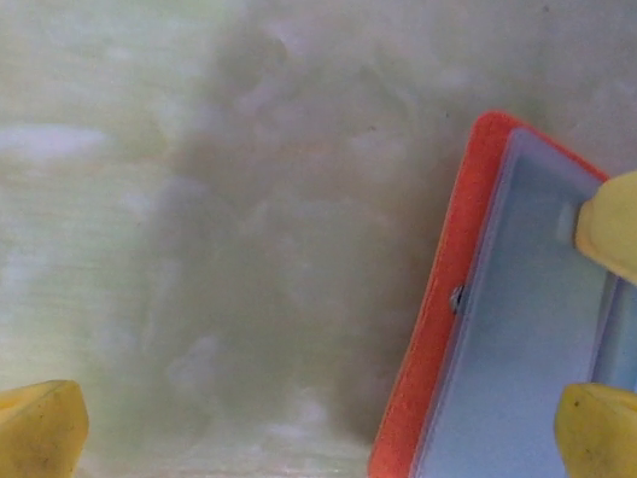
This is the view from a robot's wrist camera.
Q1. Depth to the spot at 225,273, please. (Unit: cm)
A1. 11.5 centimetres

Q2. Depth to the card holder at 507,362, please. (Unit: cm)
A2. 12.5 centimetres

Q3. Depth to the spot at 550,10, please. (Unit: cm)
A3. 14.9 centimetres

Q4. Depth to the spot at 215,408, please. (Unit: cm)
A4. 11.5 centimetres

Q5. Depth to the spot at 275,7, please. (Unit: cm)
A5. 11.9 centimetres

